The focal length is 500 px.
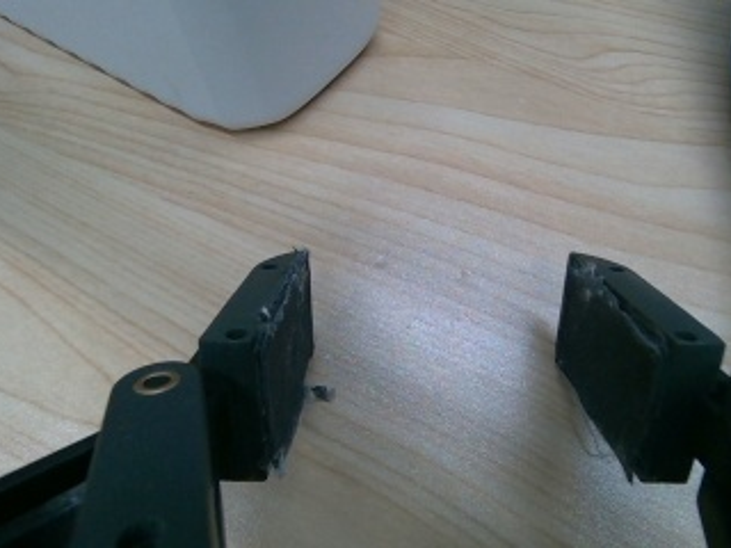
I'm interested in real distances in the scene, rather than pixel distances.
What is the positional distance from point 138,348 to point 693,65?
17.7 centimetres

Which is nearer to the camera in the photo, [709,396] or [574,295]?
[709,396]

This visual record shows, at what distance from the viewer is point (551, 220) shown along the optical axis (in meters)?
0.12

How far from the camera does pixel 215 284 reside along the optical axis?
11.8cm

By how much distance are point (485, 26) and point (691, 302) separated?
109 millimetres

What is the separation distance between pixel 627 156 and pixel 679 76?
0.04 m

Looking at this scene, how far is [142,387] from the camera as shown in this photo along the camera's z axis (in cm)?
6.4

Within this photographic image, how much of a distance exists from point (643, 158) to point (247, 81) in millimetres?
106

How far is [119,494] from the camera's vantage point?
49mm

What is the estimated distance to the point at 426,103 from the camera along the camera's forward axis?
144mm

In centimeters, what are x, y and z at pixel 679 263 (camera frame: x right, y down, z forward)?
(7.6, -0.2, 11.4)

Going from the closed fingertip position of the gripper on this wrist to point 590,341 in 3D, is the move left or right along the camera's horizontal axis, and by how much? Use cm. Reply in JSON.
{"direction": "right", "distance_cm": 2.2}

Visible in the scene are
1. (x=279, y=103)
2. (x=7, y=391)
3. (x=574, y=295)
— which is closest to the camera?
(x=574, y=295)

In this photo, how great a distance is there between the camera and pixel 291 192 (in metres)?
0.13

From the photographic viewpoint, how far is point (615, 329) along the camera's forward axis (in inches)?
2.88

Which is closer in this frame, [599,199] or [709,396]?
[709,396]

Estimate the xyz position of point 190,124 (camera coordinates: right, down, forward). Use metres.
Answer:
(-0.050, -0.043, 0.145)

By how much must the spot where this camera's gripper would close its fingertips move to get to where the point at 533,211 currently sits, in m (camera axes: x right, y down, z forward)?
(0.027, -0.022, 0.012)

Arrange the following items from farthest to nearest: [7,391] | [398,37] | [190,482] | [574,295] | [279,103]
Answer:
[398,37] > [279,103] > [7,391] > [574,295] > [190,482]

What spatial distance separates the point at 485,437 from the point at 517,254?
0.145ft

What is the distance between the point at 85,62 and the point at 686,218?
0.18m

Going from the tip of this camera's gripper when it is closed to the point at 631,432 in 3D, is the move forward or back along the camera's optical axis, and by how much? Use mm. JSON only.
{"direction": "back", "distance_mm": 42}

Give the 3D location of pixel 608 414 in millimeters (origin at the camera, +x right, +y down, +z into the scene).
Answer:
(39, 22, 76)

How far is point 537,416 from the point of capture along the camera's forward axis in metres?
0.10

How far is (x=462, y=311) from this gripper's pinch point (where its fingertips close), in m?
0.006

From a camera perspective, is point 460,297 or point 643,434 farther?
point 460,297

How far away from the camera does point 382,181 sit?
131 millimetres
